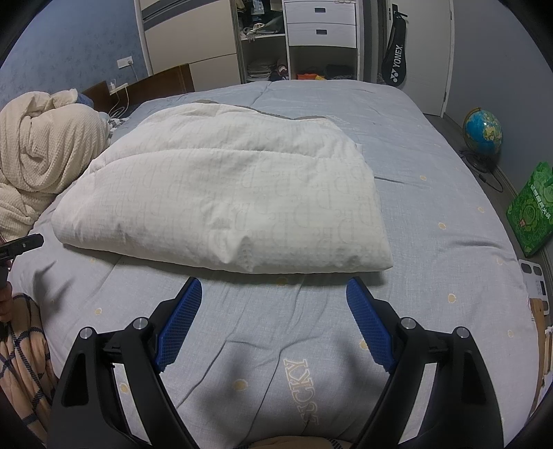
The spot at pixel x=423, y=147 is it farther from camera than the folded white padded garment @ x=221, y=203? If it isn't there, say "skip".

yes

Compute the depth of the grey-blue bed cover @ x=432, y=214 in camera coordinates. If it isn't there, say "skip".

approx. 9.4in

